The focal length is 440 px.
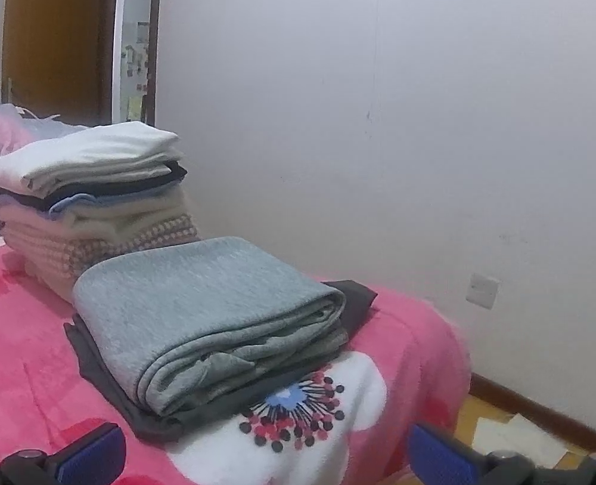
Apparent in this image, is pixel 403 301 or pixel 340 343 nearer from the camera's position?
pixel 340 343

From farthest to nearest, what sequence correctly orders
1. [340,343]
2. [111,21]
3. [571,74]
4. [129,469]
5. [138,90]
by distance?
1. [138,90]
2. [111,21]
3. [571,74]
4. [340,343]
5. [129,469]

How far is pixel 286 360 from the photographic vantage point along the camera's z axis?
41.7 cm

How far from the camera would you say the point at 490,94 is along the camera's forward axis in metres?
1.093

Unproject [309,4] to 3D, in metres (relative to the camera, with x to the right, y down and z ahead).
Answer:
(0.054, -0.852, 1.427)

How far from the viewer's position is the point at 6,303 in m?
0.537

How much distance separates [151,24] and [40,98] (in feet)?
2.580

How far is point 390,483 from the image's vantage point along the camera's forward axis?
1.484ft

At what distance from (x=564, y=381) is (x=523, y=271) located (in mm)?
328

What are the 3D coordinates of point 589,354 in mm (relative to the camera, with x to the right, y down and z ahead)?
(787, 257, 981)

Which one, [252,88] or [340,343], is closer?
[340,343]

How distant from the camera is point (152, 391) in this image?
0.315 meters

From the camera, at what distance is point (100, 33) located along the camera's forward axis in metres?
2.547

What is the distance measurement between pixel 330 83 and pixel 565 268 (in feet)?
3.014

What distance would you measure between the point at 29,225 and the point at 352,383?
489 mm

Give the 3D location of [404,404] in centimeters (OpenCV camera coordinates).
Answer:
(11.8, 17.1, 45.2)

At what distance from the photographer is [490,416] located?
110.5cm

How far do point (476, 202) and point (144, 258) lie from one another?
0.960 metres

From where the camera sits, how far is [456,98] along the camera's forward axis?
1.163 m

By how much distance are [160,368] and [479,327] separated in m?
1.086

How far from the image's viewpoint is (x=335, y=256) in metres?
1.518

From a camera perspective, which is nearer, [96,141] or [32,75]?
[96,141]

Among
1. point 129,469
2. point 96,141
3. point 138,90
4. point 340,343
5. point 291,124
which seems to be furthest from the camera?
point 138,90
